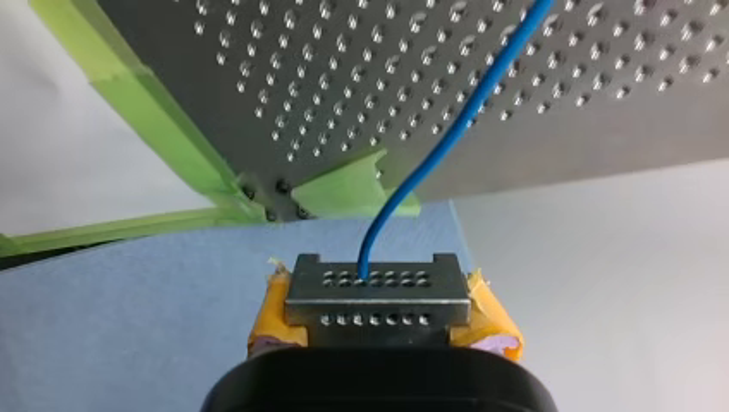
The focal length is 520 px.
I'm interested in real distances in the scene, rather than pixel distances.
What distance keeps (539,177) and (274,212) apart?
0.20 m

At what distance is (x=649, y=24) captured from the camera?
244 mm

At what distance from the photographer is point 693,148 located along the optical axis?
0.988 feet

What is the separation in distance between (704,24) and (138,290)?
0.50 meters

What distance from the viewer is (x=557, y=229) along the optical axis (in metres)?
0.53

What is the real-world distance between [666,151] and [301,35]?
221 mm

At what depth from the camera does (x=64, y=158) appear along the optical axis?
0.38 m

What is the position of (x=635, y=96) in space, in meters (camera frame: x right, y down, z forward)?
(0.143, -0.066, 0.277)

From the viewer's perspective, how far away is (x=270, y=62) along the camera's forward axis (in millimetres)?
289

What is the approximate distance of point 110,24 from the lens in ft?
0.93

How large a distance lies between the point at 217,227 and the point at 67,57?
188mm

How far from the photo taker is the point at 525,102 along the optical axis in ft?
0.95

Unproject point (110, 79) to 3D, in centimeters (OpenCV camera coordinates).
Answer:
(-15.5, -8.5, 31.4)

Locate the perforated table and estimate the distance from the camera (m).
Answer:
(551, 103), 0.288 m

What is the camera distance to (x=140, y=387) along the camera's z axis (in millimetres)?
604

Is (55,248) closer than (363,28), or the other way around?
(363,28)

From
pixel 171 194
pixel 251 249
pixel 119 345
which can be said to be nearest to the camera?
pixel 171 194

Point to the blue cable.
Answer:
[447,136]

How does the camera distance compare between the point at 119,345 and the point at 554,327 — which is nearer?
the point at 119,345
